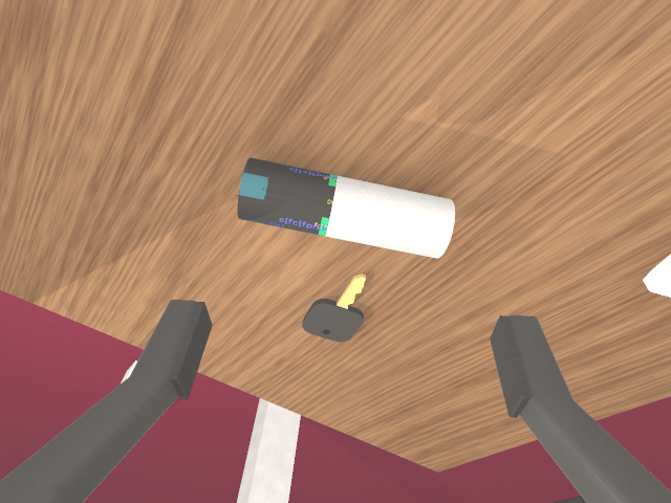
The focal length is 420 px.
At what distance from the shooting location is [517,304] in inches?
7.36

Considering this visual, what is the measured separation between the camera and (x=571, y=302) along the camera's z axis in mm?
183

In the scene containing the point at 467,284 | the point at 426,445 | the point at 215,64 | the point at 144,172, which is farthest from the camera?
the point at 426,445

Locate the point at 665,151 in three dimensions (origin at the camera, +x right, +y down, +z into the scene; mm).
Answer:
(104, -31, 133)

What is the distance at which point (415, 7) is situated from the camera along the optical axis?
11.1cm

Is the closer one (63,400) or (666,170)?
(666,170)

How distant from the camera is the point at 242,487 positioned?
156.0 cm

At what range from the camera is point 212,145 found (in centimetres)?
14.4

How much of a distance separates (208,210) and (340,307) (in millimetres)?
73

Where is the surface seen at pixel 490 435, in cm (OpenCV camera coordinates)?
(10.1, 12.0, 27.5)

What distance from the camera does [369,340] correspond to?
21.4 cm

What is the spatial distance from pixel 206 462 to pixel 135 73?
2.849m

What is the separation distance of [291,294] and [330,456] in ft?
7.903

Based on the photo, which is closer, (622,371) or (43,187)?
(43,187)

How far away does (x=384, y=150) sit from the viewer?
0.460 feet

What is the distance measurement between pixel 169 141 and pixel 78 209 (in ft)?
0.183

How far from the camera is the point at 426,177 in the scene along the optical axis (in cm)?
14.6

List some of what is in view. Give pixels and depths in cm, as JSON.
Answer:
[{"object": "battery", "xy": [345, 209], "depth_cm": 13.5}, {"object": "key", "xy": [336, 314], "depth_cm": 19.7}]
